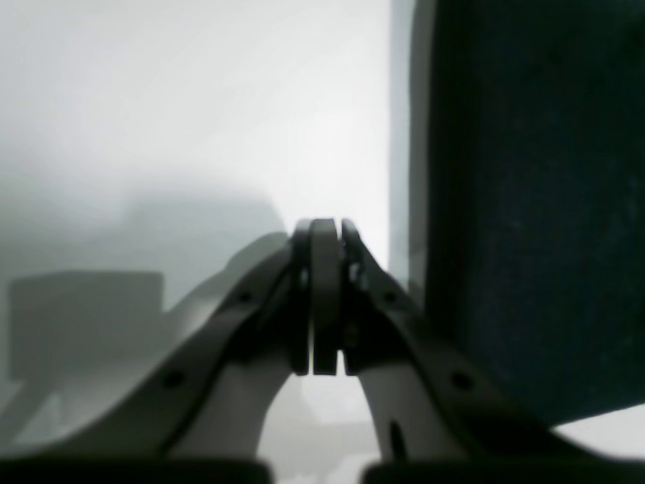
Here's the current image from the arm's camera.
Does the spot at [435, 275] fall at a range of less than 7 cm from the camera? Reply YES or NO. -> NO
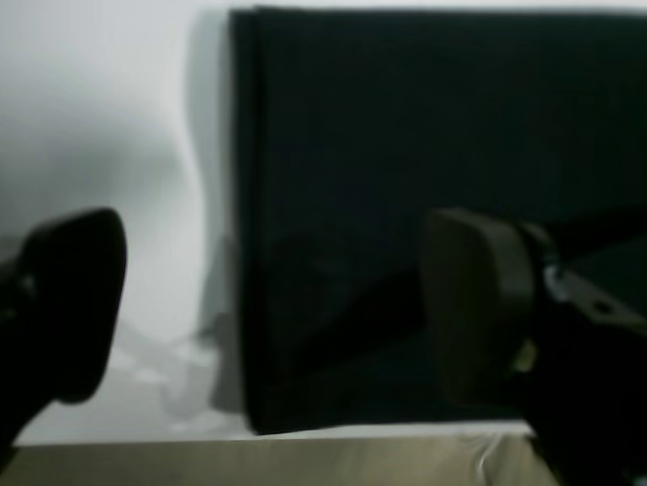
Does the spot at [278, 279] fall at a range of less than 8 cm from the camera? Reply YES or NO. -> NO
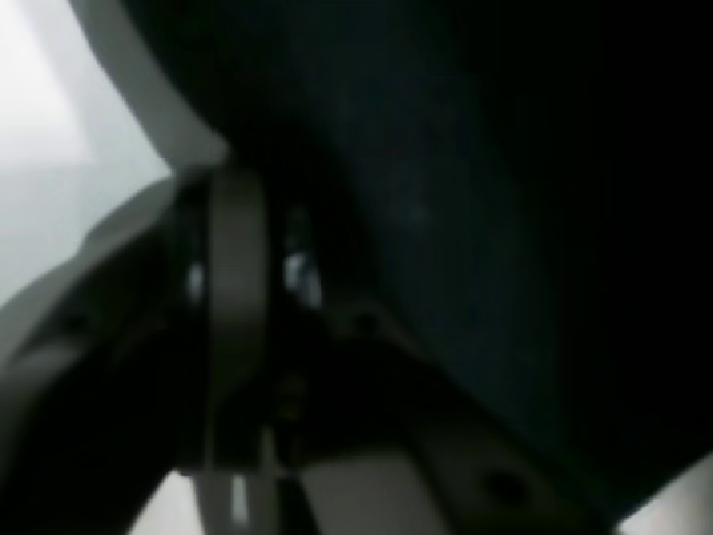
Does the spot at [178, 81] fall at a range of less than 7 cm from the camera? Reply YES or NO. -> NO
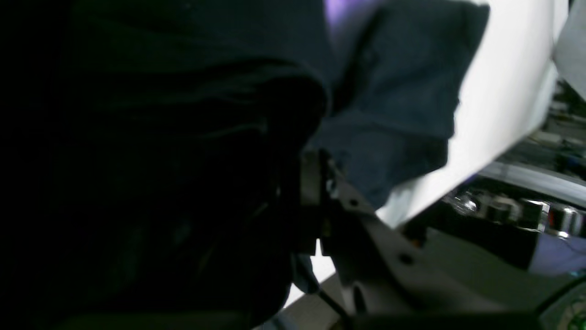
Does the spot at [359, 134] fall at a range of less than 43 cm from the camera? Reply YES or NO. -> YES
